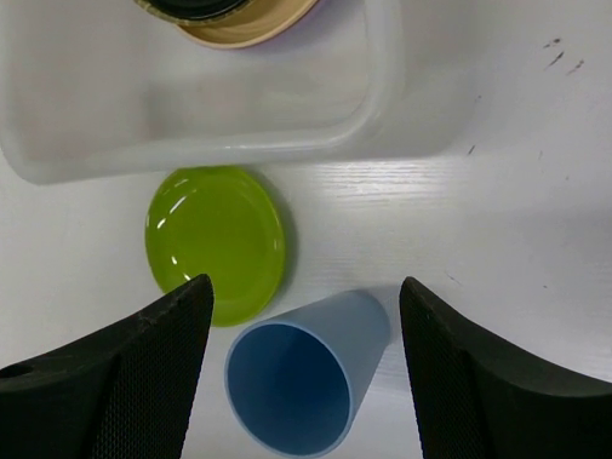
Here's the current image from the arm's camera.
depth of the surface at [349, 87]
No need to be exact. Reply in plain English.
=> Approximately 37 cm.
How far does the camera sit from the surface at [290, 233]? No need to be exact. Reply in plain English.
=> Approximately 41 cm.
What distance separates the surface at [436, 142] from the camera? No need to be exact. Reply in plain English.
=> About 35 cm.
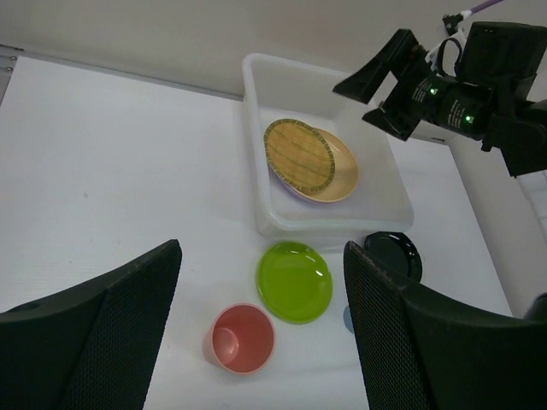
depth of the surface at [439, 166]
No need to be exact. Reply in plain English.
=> Approximately 95 cm.
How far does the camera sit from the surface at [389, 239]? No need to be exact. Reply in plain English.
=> Approximately 75 cm.
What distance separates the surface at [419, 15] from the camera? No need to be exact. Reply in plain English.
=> About 65 cm.
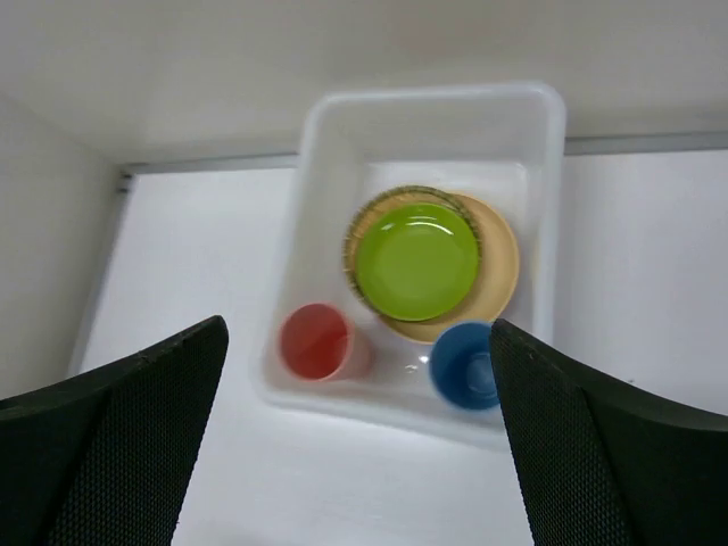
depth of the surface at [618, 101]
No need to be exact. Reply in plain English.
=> Approximately 52 cm.
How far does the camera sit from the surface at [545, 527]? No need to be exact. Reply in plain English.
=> Approximately 10 cm.
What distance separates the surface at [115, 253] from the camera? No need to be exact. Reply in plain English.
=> About 78 cm.
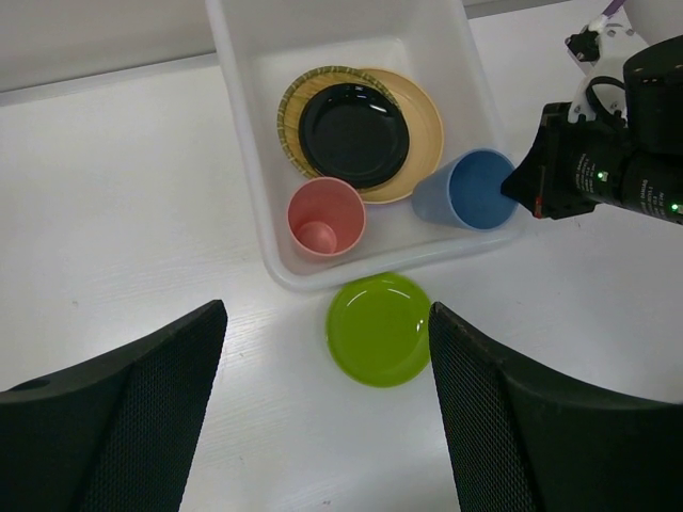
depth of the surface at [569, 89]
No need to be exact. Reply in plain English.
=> Approximately 67 cm.
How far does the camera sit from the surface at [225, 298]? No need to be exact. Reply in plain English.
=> Approximately 55 cm.
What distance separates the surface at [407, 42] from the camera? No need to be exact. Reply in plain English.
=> About 63 cm.
